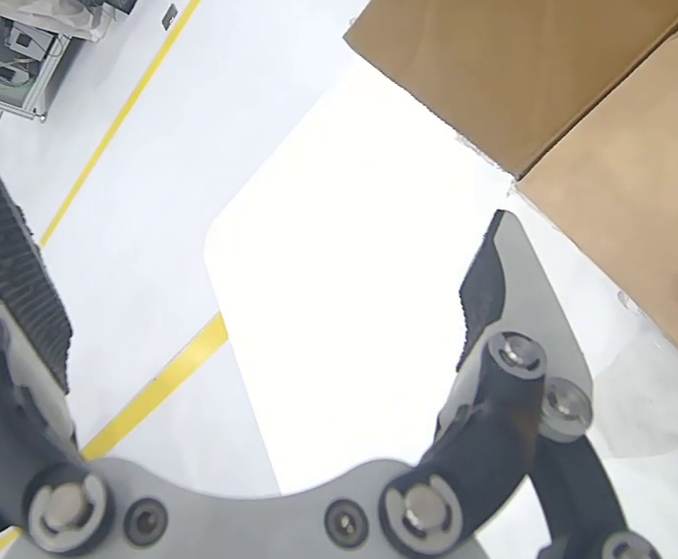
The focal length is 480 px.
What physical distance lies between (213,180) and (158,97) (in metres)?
0.684

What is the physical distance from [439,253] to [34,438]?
422 mm

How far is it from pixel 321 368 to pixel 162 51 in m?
2.045

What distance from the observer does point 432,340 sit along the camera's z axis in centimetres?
46.0

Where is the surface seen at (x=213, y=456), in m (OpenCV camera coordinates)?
(-0.379, 0.536, 1.492)

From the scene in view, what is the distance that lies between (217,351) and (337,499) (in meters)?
1.534

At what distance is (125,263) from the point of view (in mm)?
1972

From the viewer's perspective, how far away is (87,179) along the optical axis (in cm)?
234.0

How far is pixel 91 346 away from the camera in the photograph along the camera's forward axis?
2057 mm

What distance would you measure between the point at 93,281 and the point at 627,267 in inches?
90.49

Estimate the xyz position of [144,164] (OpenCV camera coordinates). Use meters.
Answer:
(-0.864, -0.504, 1.978)

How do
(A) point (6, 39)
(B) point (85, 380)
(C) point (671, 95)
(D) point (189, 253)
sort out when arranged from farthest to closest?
(A) point (6, 39), (B) point (85, 380), (D) point (189, 253), (C) point (671, 95)

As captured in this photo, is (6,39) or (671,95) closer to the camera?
(671,95)

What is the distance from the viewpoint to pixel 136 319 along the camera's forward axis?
1855mm

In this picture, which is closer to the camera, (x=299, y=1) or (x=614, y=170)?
(x=614, y=170)

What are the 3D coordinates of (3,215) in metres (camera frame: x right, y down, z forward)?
(-0.072, -0.012, 0.091)

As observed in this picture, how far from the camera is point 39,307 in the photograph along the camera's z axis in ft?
0.314

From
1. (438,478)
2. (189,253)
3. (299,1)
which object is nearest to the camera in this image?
(438,478)

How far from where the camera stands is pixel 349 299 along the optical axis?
519 millimetres

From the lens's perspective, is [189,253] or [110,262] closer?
[189,253]

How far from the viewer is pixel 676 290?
0.724ft

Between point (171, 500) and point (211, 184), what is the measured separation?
1.691 meters

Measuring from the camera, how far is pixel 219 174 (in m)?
1.635
